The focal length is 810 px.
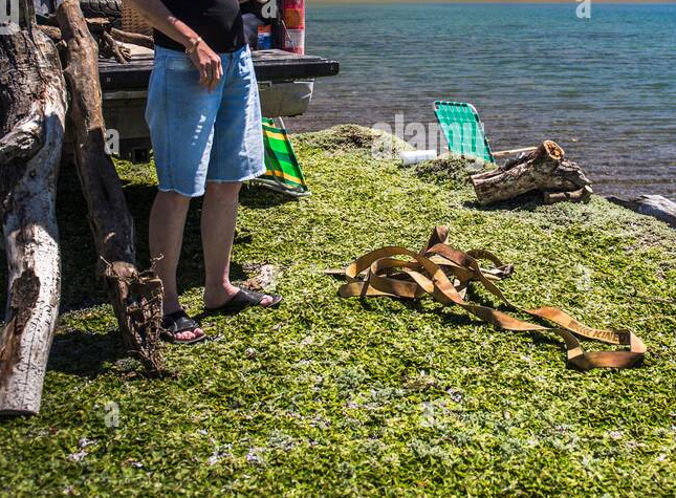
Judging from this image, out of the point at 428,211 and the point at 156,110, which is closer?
the point at 156,110

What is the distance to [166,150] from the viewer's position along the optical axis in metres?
3.83

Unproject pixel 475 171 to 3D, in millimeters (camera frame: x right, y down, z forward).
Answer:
(1294, -729, 7471)

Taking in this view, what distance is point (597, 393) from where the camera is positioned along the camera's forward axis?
352cm

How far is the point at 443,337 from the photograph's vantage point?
162 inches

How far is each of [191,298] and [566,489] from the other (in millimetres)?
2515

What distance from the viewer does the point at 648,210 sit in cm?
643

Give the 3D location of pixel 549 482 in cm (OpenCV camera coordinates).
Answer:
(76, 83, 289)

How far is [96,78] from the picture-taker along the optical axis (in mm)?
4456

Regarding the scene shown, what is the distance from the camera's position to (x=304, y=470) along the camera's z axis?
3.01 meters

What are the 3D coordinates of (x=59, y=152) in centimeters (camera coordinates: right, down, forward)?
(-138, -49, 421)

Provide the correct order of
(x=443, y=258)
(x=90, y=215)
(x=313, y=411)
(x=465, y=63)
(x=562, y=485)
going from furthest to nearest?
(x=465, y=63), (x=443, y=258), (x=90, y=215), (x=313, y=411), (x=562, y=485)

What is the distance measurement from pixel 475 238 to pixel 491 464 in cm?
289

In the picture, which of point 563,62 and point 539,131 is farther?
point 563,62

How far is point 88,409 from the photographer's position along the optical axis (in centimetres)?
345

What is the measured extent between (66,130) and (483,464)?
278 cm

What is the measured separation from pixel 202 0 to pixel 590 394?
2.48 m

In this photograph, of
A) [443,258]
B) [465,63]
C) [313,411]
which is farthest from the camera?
[465,63]

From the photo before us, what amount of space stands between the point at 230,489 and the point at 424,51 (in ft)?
77.3

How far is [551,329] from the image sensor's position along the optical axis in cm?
415

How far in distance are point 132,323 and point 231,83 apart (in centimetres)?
121

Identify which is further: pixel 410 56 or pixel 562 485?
pixel 410 56

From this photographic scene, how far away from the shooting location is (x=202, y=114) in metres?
3.82
